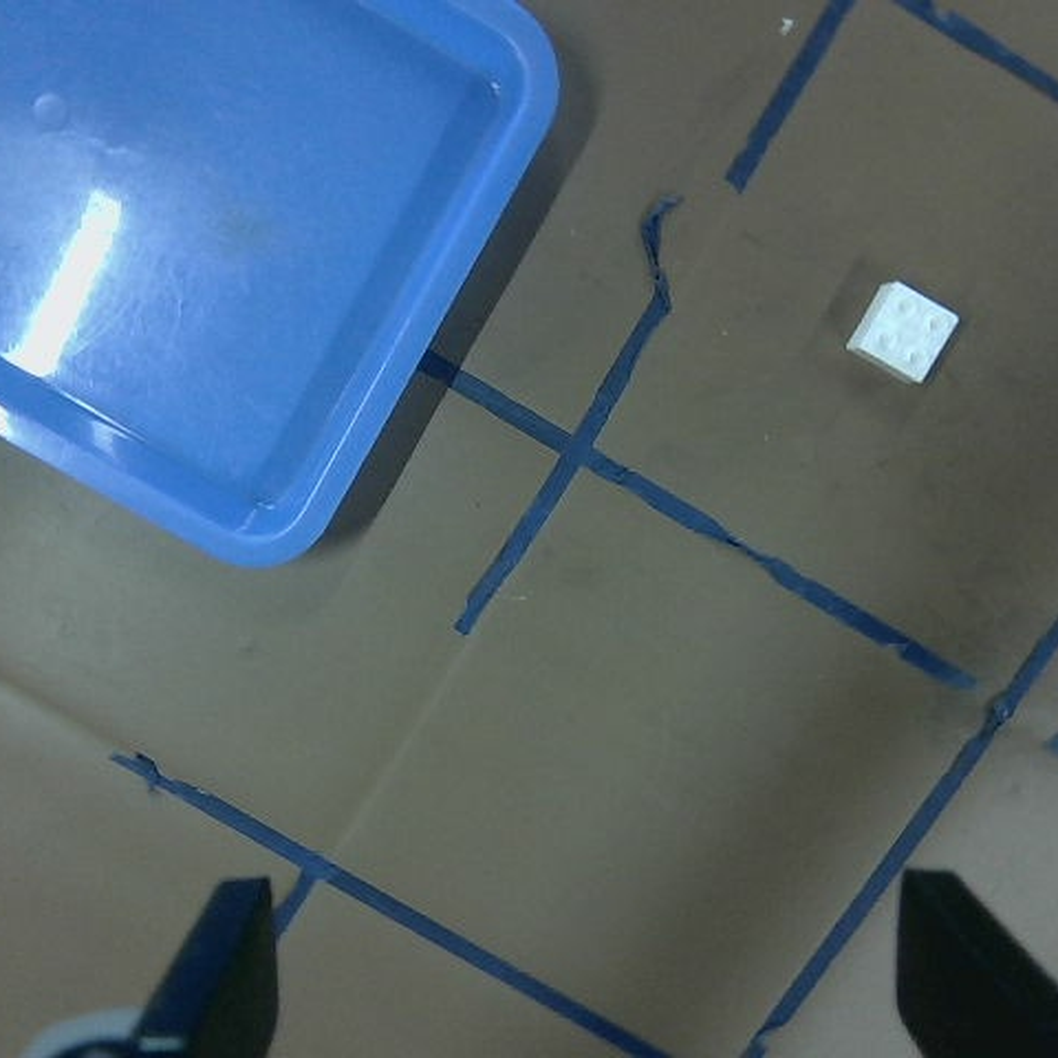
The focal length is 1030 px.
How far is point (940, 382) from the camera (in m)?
0.465
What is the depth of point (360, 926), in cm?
51.0
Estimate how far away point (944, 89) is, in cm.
44.5
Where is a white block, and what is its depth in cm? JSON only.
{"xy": [904, 331], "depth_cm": 44.2}
